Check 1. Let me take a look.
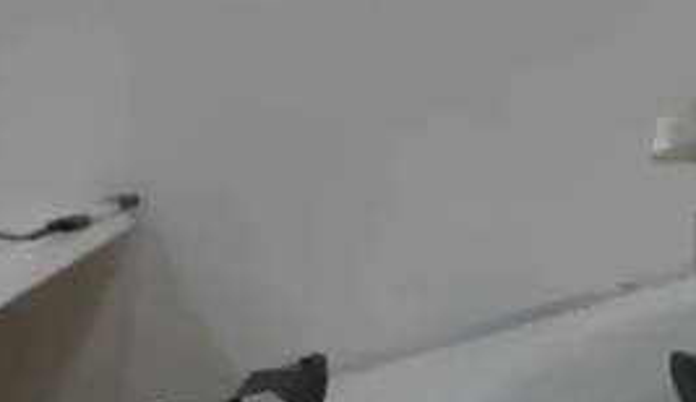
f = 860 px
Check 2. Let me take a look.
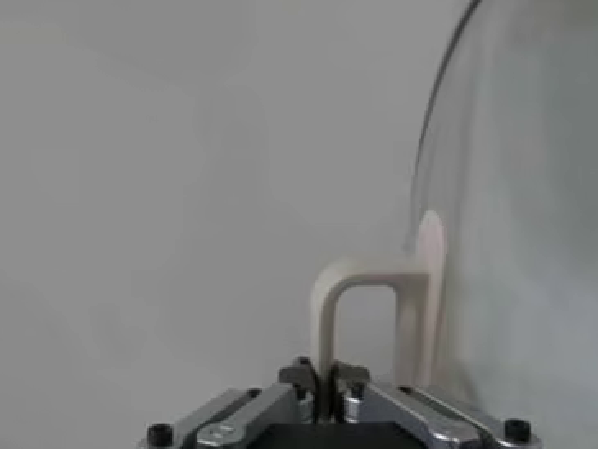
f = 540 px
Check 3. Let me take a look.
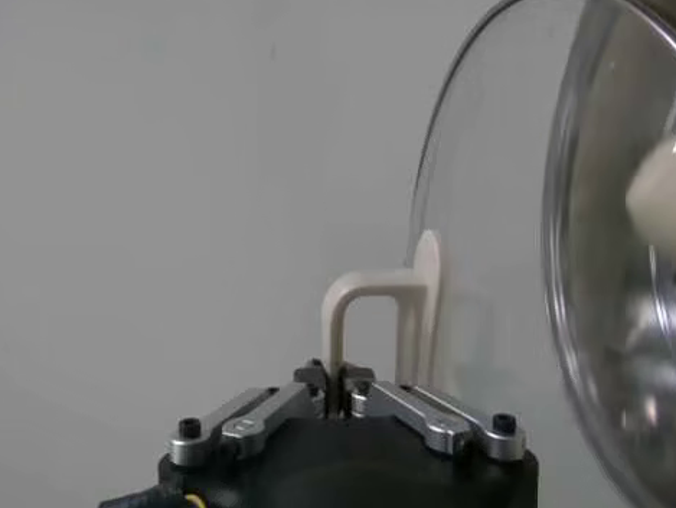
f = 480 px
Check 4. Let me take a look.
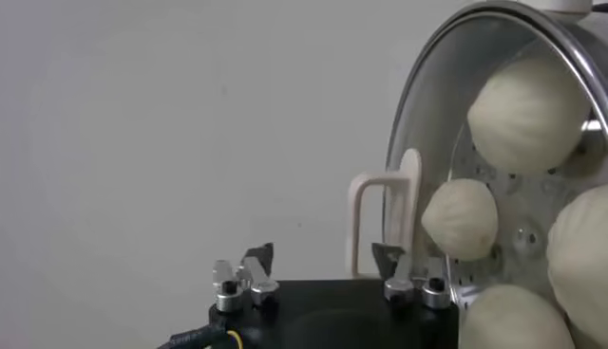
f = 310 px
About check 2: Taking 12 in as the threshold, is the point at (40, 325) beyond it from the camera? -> Yes.
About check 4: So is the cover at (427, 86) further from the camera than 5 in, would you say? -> Yes.
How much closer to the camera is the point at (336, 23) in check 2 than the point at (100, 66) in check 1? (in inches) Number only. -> 8.8
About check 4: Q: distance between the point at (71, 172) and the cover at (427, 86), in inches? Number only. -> 23.7
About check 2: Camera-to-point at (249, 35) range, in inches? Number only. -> 23.3
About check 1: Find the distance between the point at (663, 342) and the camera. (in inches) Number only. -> 25.2
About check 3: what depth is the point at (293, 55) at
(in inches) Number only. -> 20.7
